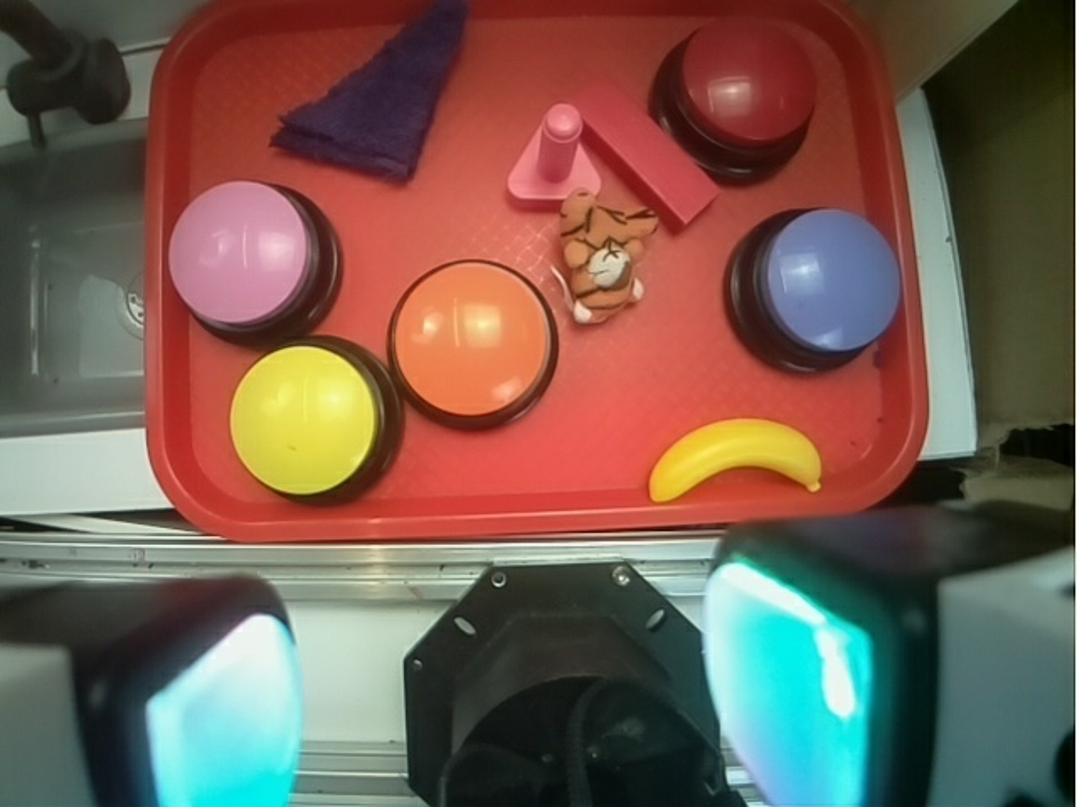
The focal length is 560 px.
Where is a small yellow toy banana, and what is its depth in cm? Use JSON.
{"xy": [736, 459], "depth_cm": 27.1}
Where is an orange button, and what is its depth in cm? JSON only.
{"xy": [473, 340], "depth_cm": 26.0}
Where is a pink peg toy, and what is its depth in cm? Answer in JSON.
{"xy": [561, 158], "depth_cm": 25.9}
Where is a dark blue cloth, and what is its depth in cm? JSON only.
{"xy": [382, 93], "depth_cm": 28.0}
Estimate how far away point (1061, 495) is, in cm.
27.5
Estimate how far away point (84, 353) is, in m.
0.288
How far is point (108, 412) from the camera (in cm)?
28.6
